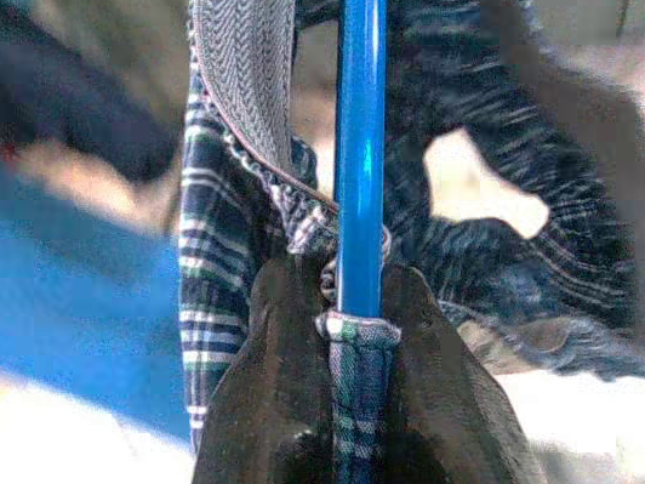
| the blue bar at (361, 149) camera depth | 7.2 cm. |
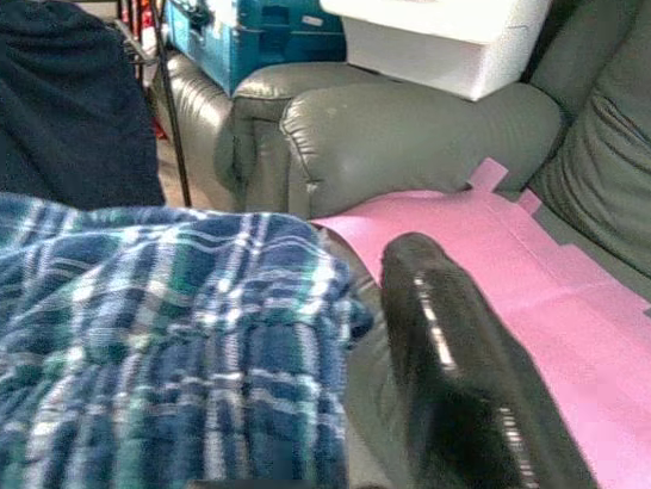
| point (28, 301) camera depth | 12.4 cm. |
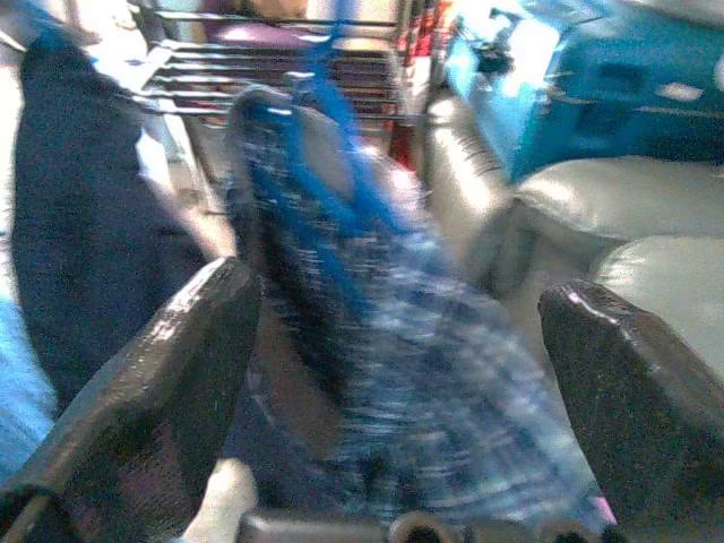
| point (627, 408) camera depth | 7.3 cm. |
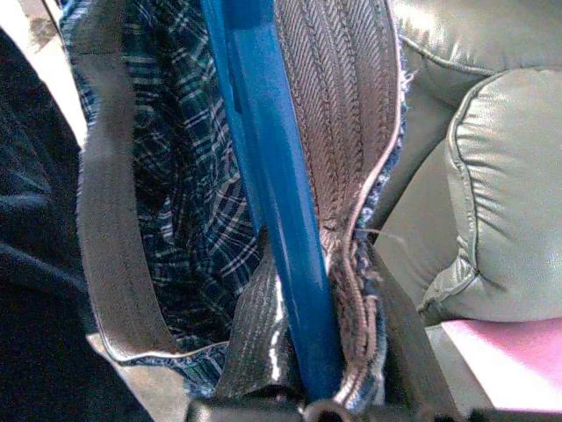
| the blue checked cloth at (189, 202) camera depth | 17.8 cm. |
